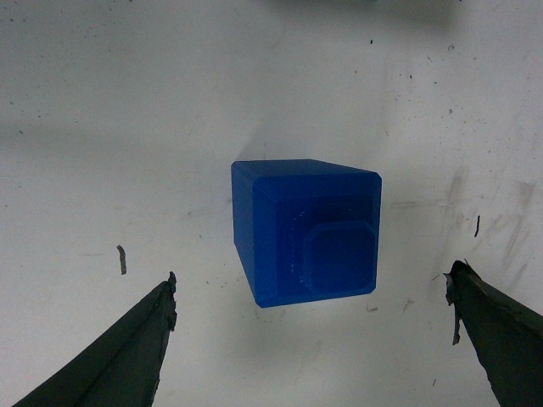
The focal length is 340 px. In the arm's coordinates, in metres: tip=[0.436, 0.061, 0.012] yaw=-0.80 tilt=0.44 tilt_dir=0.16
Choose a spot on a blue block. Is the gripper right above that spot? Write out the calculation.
Blue block: pixel (306, 214)
Spot straight below the gripper: (288, 271)
Gap right in the picture ~ 0.006 m
Gap up in the picture ~ 0.019 m
Picture right, in the arm's axes = (cos(yaw), sin(yaw)) = (cos(-0.80), sin(-0.80)) = (0.697, -0.717)
Picture up, in the arm's axes = (-sin(yaw), cos(yaw)) = (0.717, 0.697)
Move = gap right * picture right + gap up * picture up = 0.006 * (0.697, -0.717) + 0.019 * (0.717, 0.697) = (0.018, 0.009) m
New position = tip + move = (0.436, 0.061) + (0.018, 0.009) = (0.454, 0.070) m
Distance to move = sqrt(0.018**2 + 0.009**2) = 0.02012 m
Lined up (within 0.02 m)? 0.02012 >= 0.02, so no
